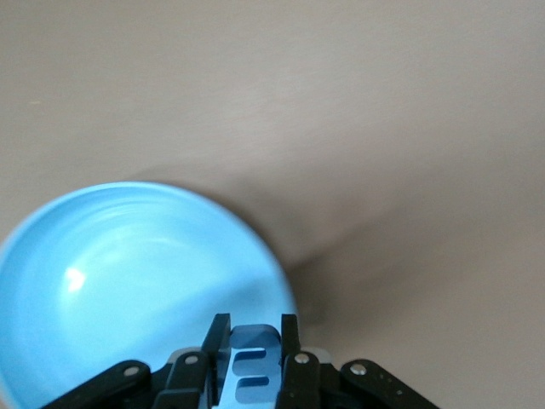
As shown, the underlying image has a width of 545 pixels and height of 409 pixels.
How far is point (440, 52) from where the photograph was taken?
207mm

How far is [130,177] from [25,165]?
7.0 cm

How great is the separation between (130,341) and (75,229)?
0.085 meters

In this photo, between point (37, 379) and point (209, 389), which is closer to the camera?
point (209, 389)

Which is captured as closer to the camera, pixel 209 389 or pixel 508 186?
pixel 209 389

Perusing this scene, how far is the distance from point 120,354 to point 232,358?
124mm

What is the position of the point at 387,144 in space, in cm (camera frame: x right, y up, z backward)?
(7.3, 4.2, -21.4)

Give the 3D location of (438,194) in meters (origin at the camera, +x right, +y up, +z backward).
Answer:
(0.109, 0.009, -0.219)

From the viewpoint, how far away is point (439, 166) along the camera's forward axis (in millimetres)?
216

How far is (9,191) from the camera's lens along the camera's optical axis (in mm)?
220

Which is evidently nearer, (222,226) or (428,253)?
(222,226)

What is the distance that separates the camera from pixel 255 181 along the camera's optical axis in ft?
0.715

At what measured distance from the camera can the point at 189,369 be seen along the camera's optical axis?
111 mm

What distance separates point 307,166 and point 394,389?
0.475ft

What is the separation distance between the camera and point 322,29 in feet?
0.673

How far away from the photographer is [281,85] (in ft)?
0.689

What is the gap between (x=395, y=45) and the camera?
0.206 metres

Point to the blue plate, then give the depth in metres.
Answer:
(102, 280), 0.222 metres
